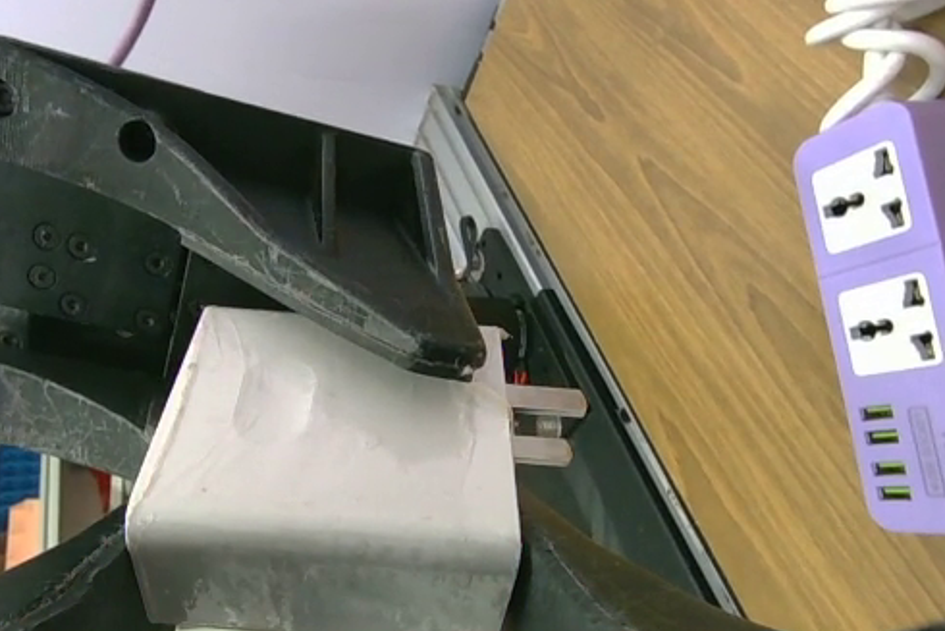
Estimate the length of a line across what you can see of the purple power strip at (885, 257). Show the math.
Actual size ≈ 15.8 cm
Edge pixels: (885, 103), (885, 525)
Size in the image = 525 - 103 = 422 px
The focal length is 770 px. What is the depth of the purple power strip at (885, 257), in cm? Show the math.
Depth = focal length * actual size / size in the image = 770 * 15.8 / 422 = 28.8 cm
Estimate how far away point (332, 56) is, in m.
0.70
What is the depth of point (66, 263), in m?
0.18
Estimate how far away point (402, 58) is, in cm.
71.2
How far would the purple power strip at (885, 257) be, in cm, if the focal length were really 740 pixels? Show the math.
Depth = focal length * actual size / size in the image = 740 * 15.8 / 422 = 27.7 cm
